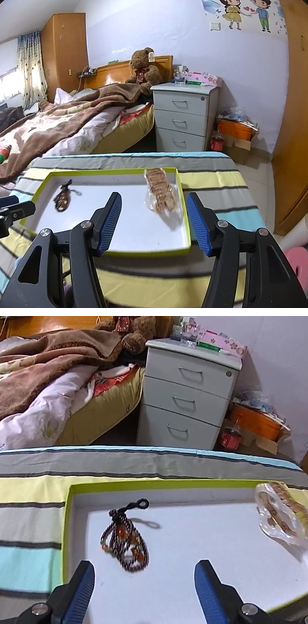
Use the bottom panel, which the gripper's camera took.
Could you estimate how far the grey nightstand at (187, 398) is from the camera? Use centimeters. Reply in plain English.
The camera is separated from the grey nightstand at (187, 398) by 93.9cm.
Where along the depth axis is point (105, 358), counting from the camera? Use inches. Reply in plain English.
In camera coordinates, point (105, 358) has a depth of 35.0in.
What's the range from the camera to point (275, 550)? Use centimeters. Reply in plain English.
From the viewpoint of this photo, point (275, 550) is 22.5cm away.
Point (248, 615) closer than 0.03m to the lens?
Nope
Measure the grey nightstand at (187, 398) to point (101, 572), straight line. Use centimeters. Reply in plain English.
The segment joining the grey nightstand at (187, 398) and point (101, 572) has a length of 88.3cm.
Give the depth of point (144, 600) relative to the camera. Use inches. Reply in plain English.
The depth of point (144, 600) is 6.4in.
